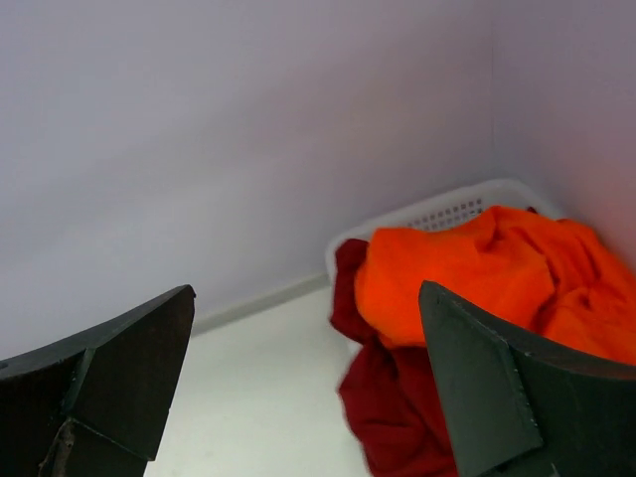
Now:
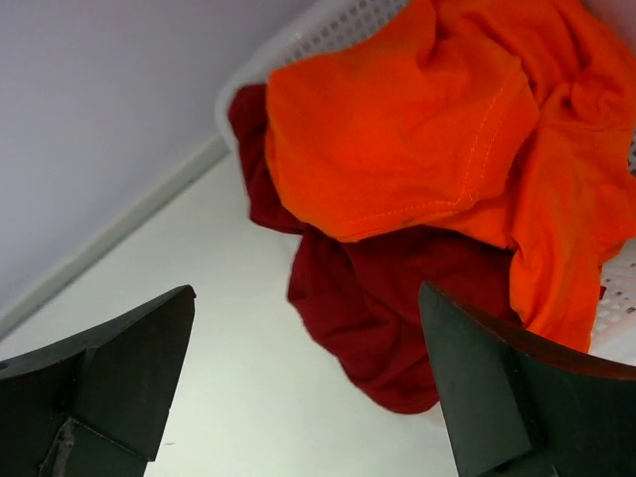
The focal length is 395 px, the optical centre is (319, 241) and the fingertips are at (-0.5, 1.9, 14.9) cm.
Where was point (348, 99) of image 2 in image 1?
[423, 254]
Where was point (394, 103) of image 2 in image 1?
[453, 263]
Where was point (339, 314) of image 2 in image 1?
[376, 409]
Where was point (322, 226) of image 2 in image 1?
[384, 328]
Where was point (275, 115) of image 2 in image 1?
[372, 251]
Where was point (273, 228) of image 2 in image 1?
[345, 333]
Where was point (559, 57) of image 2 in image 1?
[580, 269]
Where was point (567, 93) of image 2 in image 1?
[586, 294]
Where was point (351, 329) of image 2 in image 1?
[384, 423]
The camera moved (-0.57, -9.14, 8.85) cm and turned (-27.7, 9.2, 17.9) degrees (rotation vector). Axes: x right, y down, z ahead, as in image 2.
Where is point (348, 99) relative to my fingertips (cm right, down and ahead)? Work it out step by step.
Same point in image 1: (423, 254)
Lens distortion: small
Corrected for the turn = (423, 254) rotated by (27.7, -9.2, -17.9) degrees = (333, 28)
Disparity in y = 28 − 99 = -71 px
Pixels from centre = 28 − 241 = -213 px
Depth = (focal length × move down − pixels from centre × move ahead) ÷ disparity = (395 × (-9.14) − (-213) × 8.85) ÷ (-71) = (-3610.3 − (-1885.05)) ÷ (-71) = -1725.25 ÷ (-71) = 24.3 cm
Right of the camera = (x − centre x) × depth ÷ focal length = (348 − 319) × 24.3 ÷ 395 = 1.8 cm
Down from the camera = (y − centre y) × depth ÷ focal length = (99 − 241) × 24.3 ÷ 395 = -8.7 cm
From the fingertips = (right, down, depth) − fingertips = (1.8, -8.7, 24.3) − (-0.5, 1.9, 14.9) = (2.3, -10.6, 9.4) cm
Between the fingers? no
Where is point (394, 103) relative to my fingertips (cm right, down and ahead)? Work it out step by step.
Same point in image 1: (453, 263)
Lens distortion: small
Corrected for the turn = (453, 263) rotated by (27.7, -9.2, -17.9) degrees = (365, 29)
Disparity in y = 29 − 103 = -74 px
Pixels from centre = 29 − 241 = -212 px
Depth = (focal length × move down − pixels from centre × move ahead) ÷ disparity = (395 × (-9.14) − (-212) × 8.85) ÷ (-74) = (-3610.3 − (-1876.2)) ÷ (-74) = -1734.1 ÷ (-74) = 23.4 cm
Right of the camera = (x − centre x) × depth ÷ focal length = (394 − 319) × 23.4 ÷ 395 = 4.4 cm
Down from the camera = (y − centre y) × depth ÷ focal length = (103 − 241) × 23.4 ÷ 395 = -8.2 cm
From the fingertips = (right, down, depth) − fingertips = (4.4, -8.2, 23.4) − (-0.5, 1.9, 14.9) = (4.9, -10.1, 8.5) cm
Between the fingers? no
